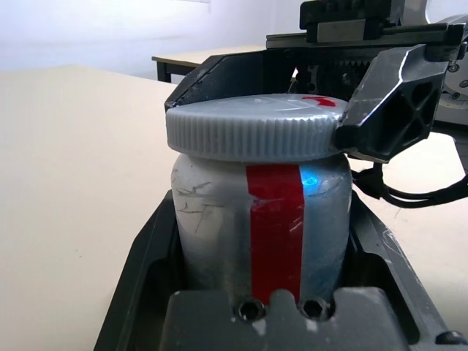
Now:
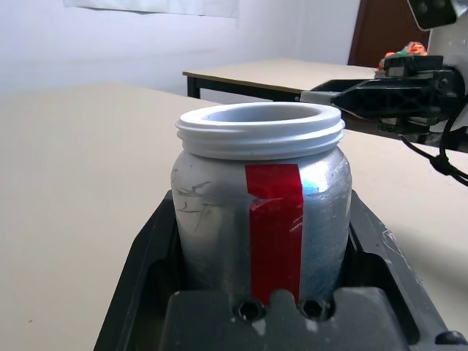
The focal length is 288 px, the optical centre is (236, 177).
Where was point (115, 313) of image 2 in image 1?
on the gripper
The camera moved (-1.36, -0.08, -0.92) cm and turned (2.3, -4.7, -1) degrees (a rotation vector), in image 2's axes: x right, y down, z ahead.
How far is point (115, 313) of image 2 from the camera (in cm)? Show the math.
Same point in image 1: it moves with the camera, so can't triangulate
Depth: about 6.6 cm
